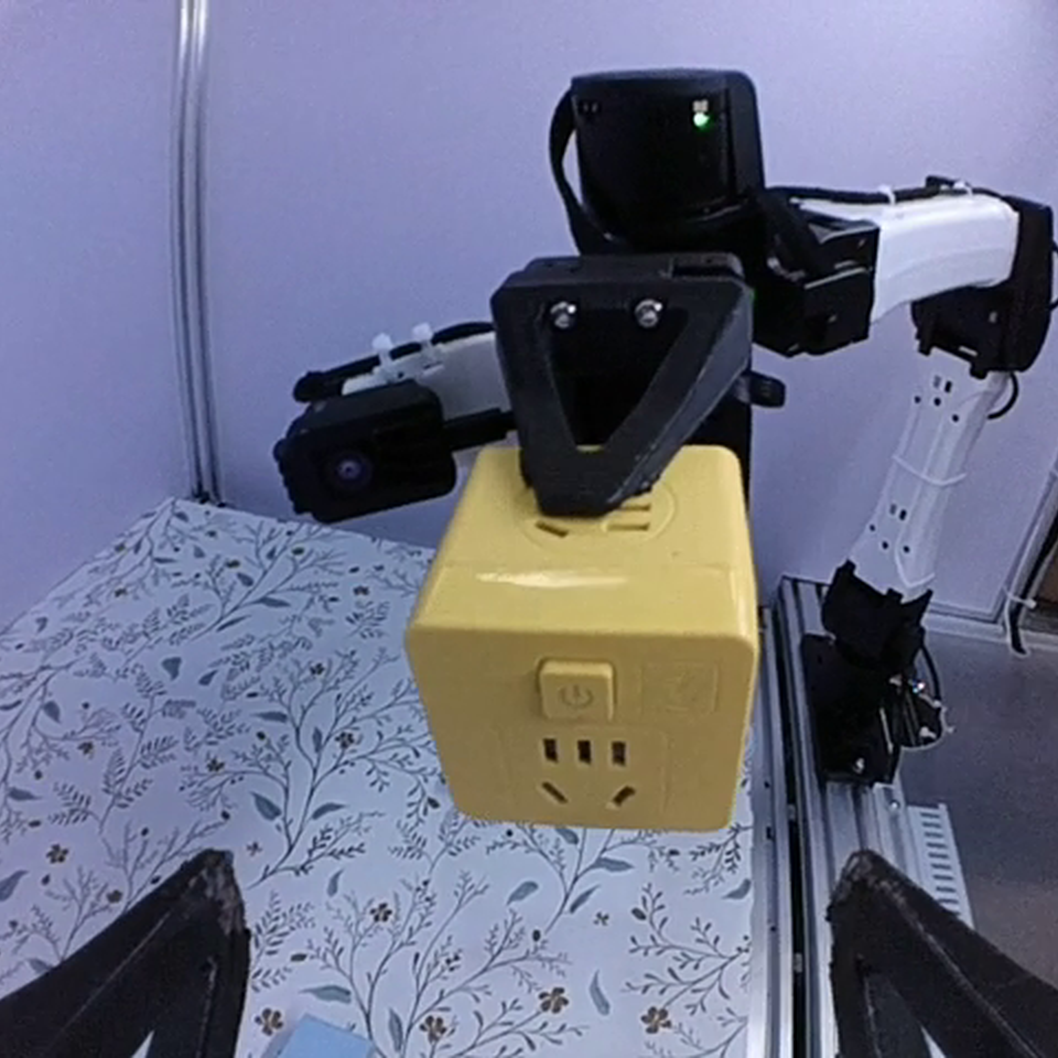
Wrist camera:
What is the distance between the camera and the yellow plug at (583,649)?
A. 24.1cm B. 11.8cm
B
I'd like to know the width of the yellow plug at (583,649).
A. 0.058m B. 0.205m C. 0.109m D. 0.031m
A
